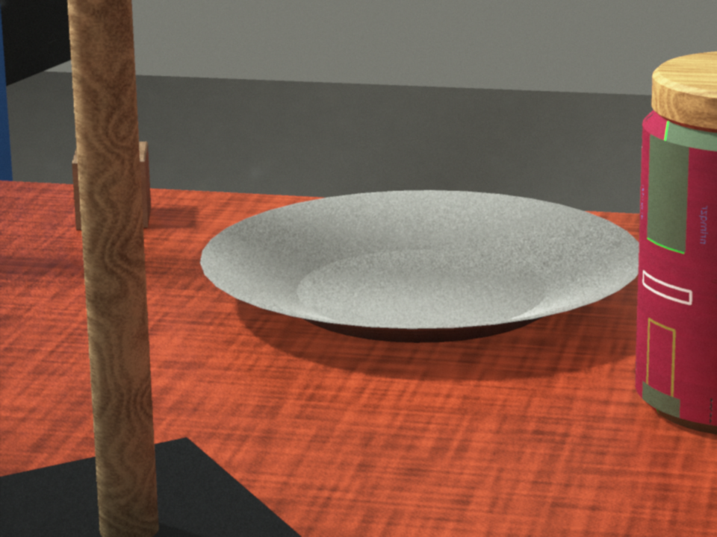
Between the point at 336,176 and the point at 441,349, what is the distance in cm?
364.5

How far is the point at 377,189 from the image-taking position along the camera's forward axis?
438.1 centimetres

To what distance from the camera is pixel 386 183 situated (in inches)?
174.33

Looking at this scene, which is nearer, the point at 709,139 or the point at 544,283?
the point at 709,139

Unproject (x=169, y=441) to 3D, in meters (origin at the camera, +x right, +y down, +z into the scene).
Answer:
(-0.066, 0.060, 0.723)

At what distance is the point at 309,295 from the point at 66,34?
4.773 meters

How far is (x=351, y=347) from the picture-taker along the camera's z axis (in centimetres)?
85.1

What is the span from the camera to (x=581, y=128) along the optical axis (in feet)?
15.855

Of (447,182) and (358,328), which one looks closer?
(358,328)

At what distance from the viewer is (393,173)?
14.759 feet

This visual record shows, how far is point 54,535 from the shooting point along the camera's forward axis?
2.143ft

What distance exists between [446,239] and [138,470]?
34.7cm

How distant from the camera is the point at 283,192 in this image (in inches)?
172.09

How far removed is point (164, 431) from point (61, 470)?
0.245 ft

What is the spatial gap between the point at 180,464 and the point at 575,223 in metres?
0.303

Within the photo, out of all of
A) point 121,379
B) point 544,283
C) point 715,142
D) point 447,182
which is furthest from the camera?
point 447,182

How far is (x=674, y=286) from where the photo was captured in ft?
2.447

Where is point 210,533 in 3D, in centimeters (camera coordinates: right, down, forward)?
(-4.6, 8.3, 65.3)

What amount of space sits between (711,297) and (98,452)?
23.1 centimetres

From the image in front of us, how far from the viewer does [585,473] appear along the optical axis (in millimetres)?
728

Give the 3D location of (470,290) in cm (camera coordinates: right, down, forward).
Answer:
(4.9, 1.0, 90.3)

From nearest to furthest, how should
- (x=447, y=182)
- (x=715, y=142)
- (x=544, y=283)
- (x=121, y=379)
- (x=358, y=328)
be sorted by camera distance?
(x=121, y=379)
(x=715, y=142)
(x=358, y=328)
(x=544, y=283)
(x=447, y=182)
